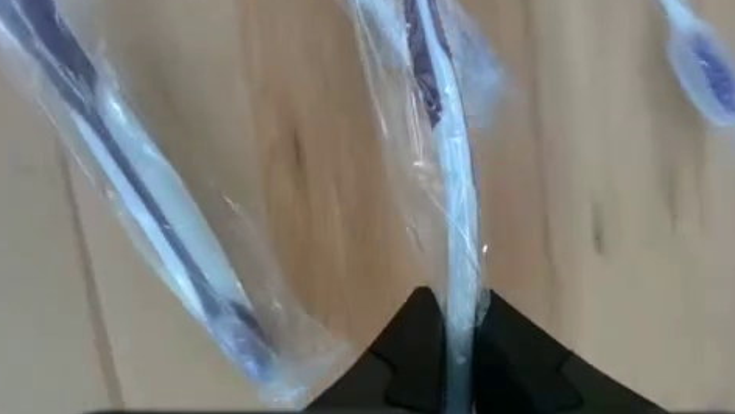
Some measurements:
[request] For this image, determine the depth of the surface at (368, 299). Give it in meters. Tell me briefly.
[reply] The surface at (368, 299) sits about 0.138 m away.
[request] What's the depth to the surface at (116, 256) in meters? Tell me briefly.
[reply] Its depth is about 0.128 m.
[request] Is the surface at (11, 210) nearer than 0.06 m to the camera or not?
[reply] no
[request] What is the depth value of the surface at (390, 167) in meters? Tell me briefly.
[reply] Estimated at 0.134 m.
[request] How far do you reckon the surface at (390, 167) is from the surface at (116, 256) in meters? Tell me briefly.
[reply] About 0.071 m.
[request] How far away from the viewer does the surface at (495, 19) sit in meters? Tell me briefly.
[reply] Looks like 0.134 m.
